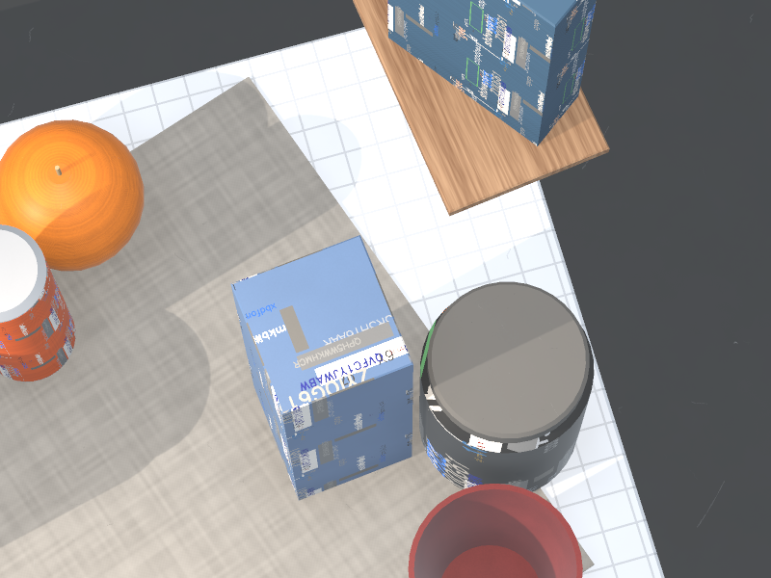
Prompt: Guess how far the spot at pixel (x=606, y=115) is from the lens.
Response: ~2.49 m

Prompt: Guess how far the box @ (x=328, y=366) is from the lens.
Response: ~1.26 m

Prompt: Guess how far the spot at pixel (x=323, y=356) is from the lens.
Response: ~1.27 m

Prompt: Guess how far the jar @ (x=504, y=386) is from the lens.
Response: ~1.33 m

Prompt: Guess how far the spot at pixel (x=642, y=58) is from the lens.
Response: ~2.51 m

